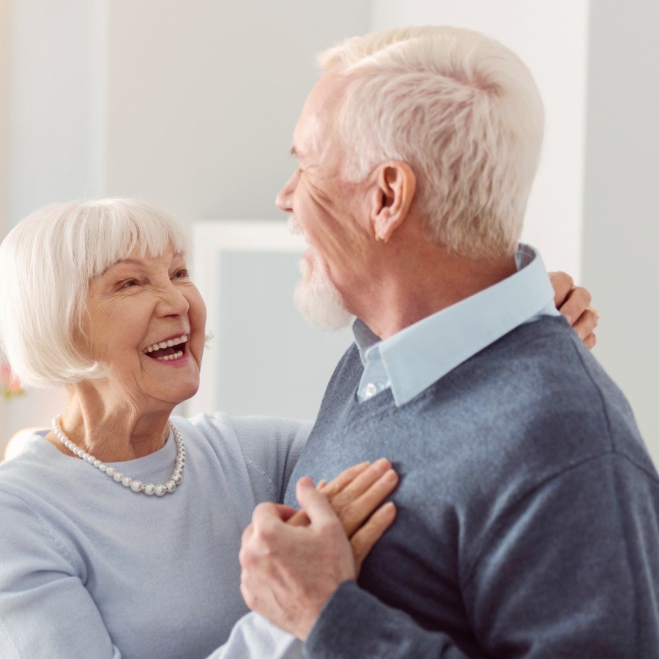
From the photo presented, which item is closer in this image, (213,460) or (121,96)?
(213,460)

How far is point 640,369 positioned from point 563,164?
62 centimetres

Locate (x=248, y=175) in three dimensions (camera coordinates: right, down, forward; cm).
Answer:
(-31, -58, 388)

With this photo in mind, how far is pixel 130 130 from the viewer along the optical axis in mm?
3698

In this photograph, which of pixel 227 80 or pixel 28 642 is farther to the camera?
pixel 227 80

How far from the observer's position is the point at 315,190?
1.28 metres

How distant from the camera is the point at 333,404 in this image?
4.64 ft

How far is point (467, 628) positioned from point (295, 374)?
2431mm

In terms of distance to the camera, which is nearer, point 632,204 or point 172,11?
point 632,204

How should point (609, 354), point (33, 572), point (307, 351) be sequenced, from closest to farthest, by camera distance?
point (33, 572)
point (609, 354)
point (307, 351)

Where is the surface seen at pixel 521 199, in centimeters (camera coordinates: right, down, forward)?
(23, -15, 122)

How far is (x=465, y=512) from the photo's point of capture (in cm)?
106

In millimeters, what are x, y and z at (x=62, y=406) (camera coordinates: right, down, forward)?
(-1026, 296, 3920)

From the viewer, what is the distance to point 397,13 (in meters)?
3.85

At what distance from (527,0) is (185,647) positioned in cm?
231

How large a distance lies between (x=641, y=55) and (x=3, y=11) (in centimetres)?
251

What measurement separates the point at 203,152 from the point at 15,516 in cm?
267

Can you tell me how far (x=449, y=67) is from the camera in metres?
1.19

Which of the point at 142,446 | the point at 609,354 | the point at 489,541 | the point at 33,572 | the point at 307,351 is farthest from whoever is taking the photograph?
the point at 307,351

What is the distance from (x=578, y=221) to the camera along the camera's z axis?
2833mm

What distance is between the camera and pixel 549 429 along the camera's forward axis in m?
1.05

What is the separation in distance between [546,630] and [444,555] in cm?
14

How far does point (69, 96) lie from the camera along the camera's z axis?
403 centimetres
